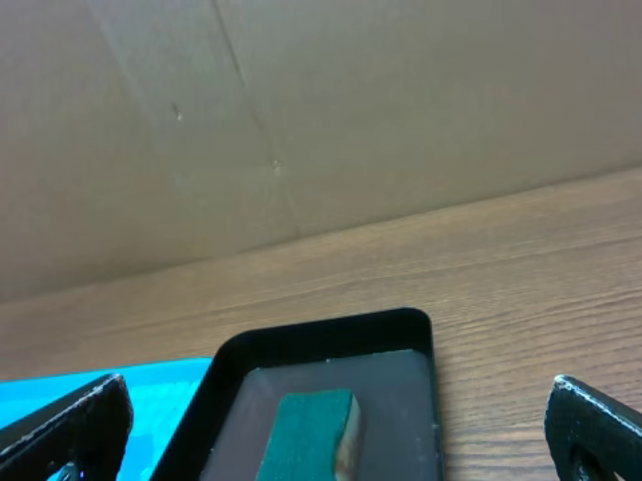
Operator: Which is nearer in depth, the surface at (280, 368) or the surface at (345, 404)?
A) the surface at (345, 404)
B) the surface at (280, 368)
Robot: A)
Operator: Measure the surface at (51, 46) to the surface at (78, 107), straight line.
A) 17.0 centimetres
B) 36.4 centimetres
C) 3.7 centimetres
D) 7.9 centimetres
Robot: D)
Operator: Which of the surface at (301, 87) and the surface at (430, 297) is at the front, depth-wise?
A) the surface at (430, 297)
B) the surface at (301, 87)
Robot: A)
